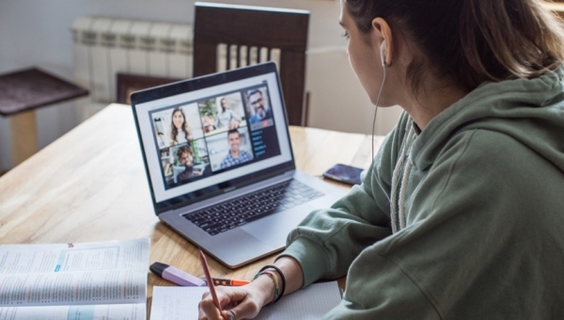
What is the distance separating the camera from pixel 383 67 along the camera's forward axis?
94 cm

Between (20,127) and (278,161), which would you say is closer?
(278,161)

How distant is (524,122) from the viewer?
0.81 meters

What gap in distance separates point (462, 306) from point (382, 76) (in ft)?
1.12

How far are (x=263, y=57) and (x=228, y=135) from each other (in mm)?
1491

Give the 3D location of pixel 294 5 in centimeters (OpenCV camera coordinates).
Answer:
(5, -62, 272)

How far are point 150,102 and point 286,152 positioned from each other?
0.33 metres

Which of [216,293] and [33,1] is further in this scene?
[33,1]

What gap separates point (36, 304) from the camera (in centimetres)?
101

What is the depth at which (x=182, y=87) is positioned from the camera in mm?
1324

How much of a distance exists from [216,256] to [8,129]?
2346 mm

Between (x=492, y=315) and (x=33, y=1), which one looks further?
(x=33, y=1)

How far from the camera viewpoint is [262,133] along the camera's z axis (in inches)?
56.7

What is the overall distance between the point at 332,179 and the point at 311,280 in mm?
438

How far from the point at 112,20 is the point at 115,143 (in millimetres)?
1324

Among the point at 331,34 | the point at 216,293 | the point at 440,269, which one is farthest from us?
the point at 331,34

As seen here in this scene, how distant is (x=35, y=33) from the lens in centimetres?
299

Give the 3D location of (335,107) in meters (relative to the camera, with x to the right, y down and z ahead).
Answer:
(0.22, -0.21, 2.80)

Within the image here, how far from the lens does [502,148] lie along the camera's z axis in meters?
0.77

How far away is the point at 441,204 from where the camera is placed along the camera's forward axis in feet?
2.51

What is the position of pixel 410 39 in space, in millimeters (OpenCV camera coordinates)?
(165, -155, 878)

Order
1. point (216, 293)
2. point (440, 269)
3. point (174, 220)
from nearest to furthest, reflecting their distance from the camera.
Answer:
point (440, 269), point (216, 293), point (174, 220)

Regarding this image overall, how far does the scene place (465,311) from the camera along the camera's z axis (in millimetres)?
788
